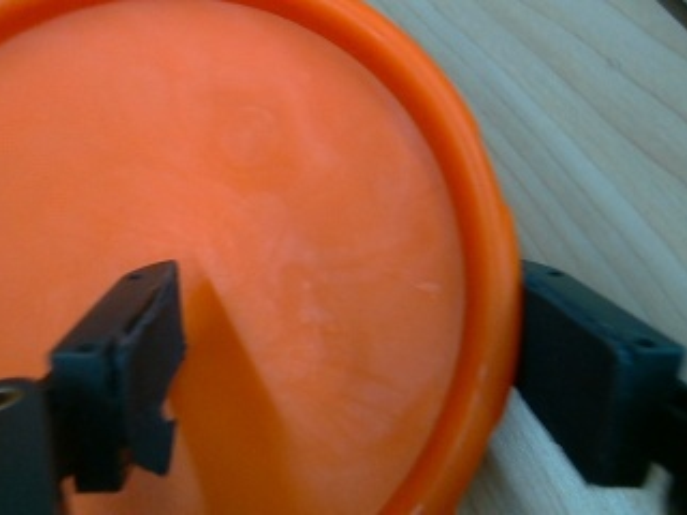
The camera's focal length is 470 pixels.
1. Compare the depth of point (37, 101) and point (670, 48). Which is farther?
Point (670, 48), it's more distant.
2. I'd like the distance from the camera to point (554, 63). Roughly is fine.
That's 5 in.
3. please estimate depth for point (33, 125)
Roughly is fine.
4 in from the camera.
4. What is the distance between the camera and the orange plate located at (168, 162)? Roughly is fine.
4 in, roughly.
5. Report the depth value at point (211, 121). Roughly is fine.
The camera is 4 in from point (211, 121).
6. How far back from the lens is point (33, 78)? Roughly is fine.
About 4 in.
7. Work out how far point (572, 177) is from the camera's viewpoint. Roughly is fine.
5 in from the camera.
